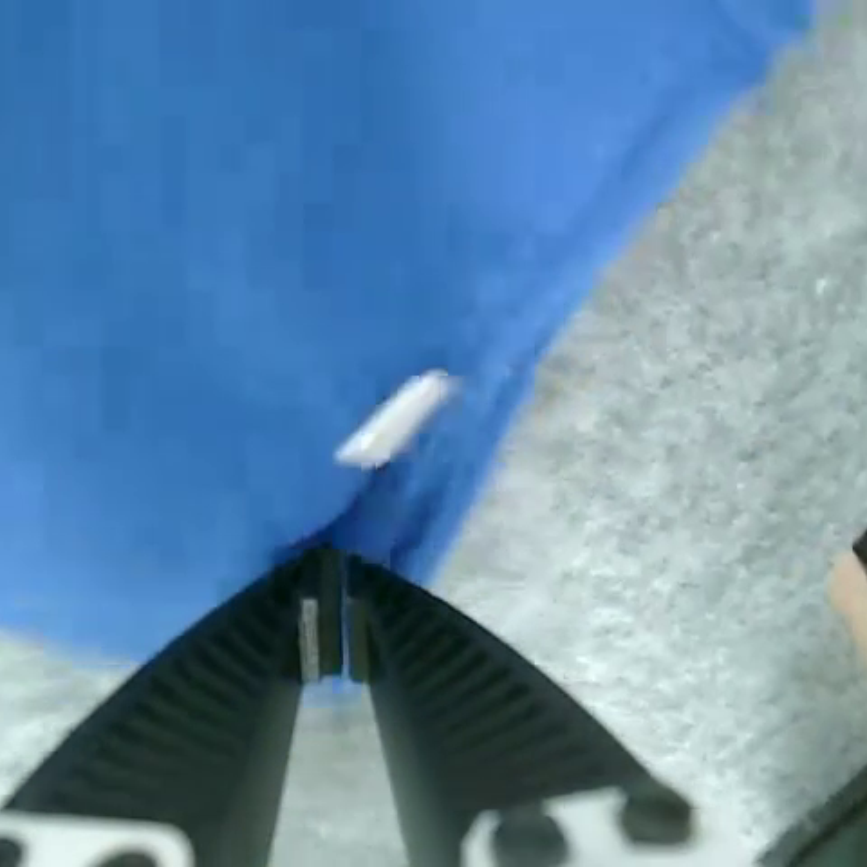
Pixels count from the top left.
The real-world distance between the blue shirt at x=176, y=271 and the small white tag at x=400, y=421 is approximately 1.7 inches.
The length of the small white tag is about 0.9 inches.
